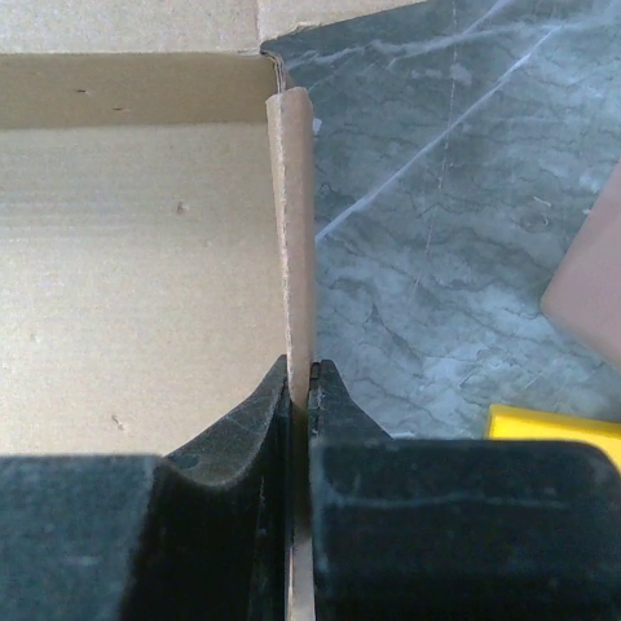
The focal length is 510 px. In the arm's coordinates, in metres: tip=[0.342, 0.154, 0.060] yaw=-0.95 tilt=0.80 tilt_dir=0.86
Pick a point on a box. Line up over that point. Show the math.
Box: pixel (109, 152)
Going straight down, the gripper lands at: (350, 336)
Gap right in the picture ≈ -0.084 m
Gap up in the picture ≈ 0.068 m
Picture right, in the arm's axes = (cos(yaw), sin(yaw)) = (cos(-0.95), sin(-0.95)) = (0.582, -0.813)
Picture up, in the arm's axes = (-sin(yaw), cos(yaw)) = (0.813, 0.582)
Move = gap right * picture right + gap up * picture up = -0.084 * (0.582, -0.813) + 0.068 * (0.813, 0.582) = (0.006, 0.108) m
Goal = tip + move = (0.342, 0.154) + (0.006, 0.108) = (0.348, 0.262) m
Distance to move = sqrt(0.006^2 + 0.108^2) = 0.108 m
Lined up before the move (within 0.02 m)? 0.108 >= 0.02, so no
